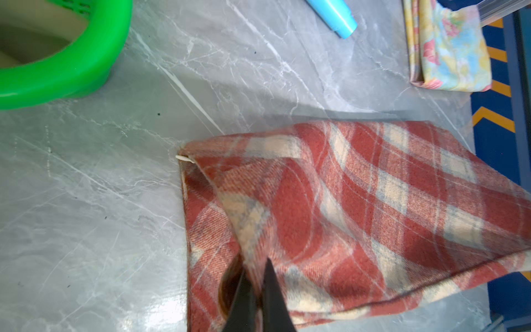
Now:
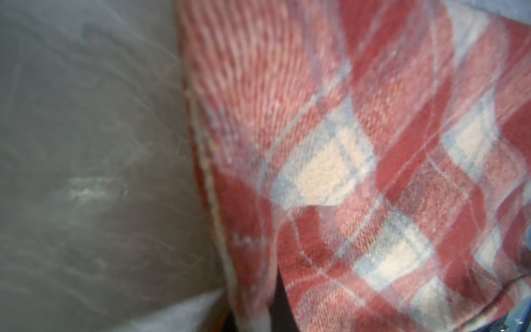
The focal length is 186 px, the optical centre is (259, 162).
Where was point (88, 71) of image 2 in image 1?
[138, 230]
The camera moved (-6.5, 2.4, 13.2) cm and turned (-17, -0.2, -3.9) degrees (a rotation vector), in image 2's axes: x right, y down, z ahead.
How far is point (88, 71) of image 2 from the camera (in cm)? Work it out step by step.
Same point in image 1: (138, 230)
Lens distortion: small, but non-square pixels can throw off triangulation
Depth ≈ 5.8 cm
